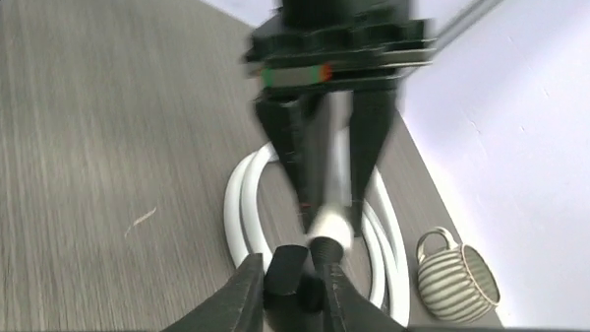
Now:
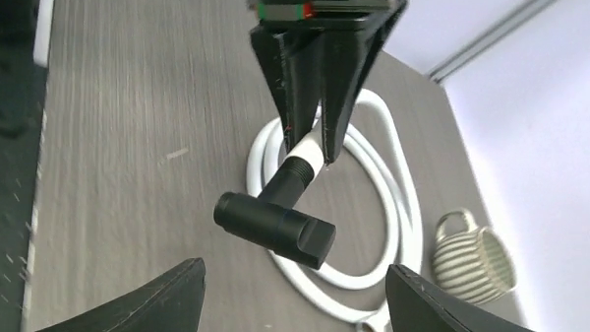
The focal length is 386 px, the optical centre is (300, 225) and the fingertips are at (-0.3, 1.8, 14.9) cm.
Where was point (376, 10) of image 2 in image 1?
[407, 65]
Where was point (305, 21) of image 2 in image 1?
[323, 84]
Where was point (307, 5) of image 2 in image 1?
[325, 66]
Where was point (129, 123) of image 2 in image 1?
[82, 190]
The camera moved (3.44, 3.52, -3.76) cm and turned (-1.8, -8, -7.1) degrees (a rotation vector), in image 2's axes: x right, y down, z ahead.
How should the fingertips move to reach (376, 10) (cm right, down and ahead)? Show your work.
Same point in image 1: (407, 65)
Lens distortion: small
With the camera's turn undone = (407, 65) rotated by (1.8, 8, 7.1) degrees = (491, 60)
Parallax in x = 491 - 376 = 115 px
Pixels from centre = 491 - 300 = 191 px
Depth = (focal length * move right - pixels from centre * move ahead) / parallax = (386 * 3.44 - 191 * (-3.76)) / 115 = (1327.84 - (-718.16)) / 115 = 2046 / 115 = 17.8 cm
Right of the camera = (x - centre x) * depth / focal length = (376 - 300) * 17.8 / 386 = 3.5 cm
Down from the camera = (y - centre y) * depth / focal length = (10 - 225) * 17.8 / 386 = -9.9 cm
Offset = (right, down, depth) - fingertips = (3.5, -9.9, 17.8) - (-0.3, 1.8, 14.9) = (3.8, -11.7, 2.9) cm
Would the fingertips close on that exact spot? no
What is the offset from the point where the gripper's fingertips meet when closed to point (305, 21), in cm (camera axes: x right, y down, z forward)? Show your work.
Same point in image 1: (323, 84)
Lens distortion: small
With the camera's turn undone = (323, 84) rotated by (1.8, 8, 7.1) degrees = (397, 74)
Parallax in x = 397 - 305 = 92 px
Pixels from centre = 397 - 300 = 97 px
Depth = (focal length * move right - pixels from centre * move ahead) / parallax = (386 * 3.44 - 97 * (-3.76)) / 92 = (1327.84 - (-364.72)) / 92 = 1692.56 / 92 = 18.4 cm
Right of the camera = (x - centre x) * depth / focal length = (305 - 300) * 18.4 / 386 = 0.2 cm
Down from the camera = (y - centre y) * depth / focal length = (21 - 225) * 18.4 / 386 = -9.7 cm
Offset = (right, down, depth) - fingertips = (0.2, -9.7, 18.4) - (-0.3, 1.8, 14.9) = (0.5, -11.5, 3.5) cm
Would the fingertips close on that exact spot? no
